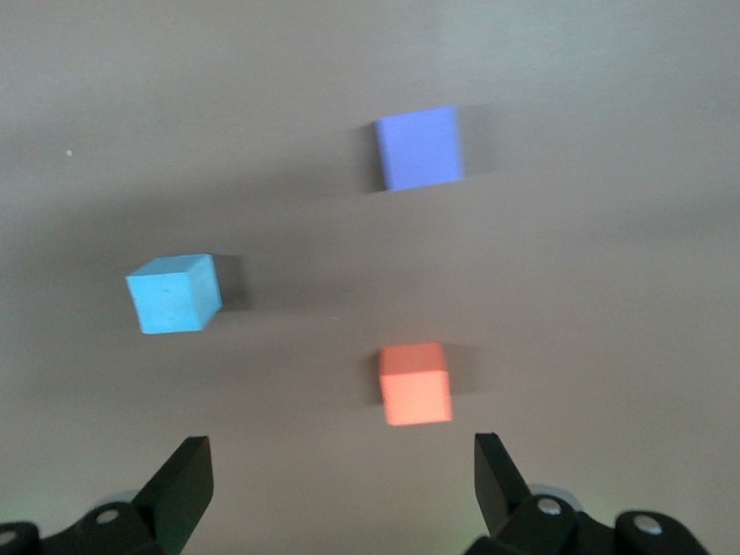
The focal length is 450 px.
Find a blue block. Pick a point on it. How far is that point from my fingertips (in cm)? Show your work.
Where the fingertips would meet: pixel (343, 442), depth ≈ 16.4 cm
Blue block: pixel (174, 291), depth ≈ 41.8 cm
Forward = object depth - fingertip depth = 41.8 - 16.4 = 25.4 cm
Right of the fingertips ≈ -17.5 cm
Down from the fingertips ≈ -4.8 cm
Straight-line distance = sqrt(forward^2 + right^2 + down^2) = sqrt(25.4^2 + (-17.5)^2 + (-4.8)^2) = 31.2 cm
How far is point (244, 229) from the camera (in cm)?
45.7
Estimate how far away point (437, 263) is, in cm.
45.9
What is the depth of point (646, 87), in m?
0.390
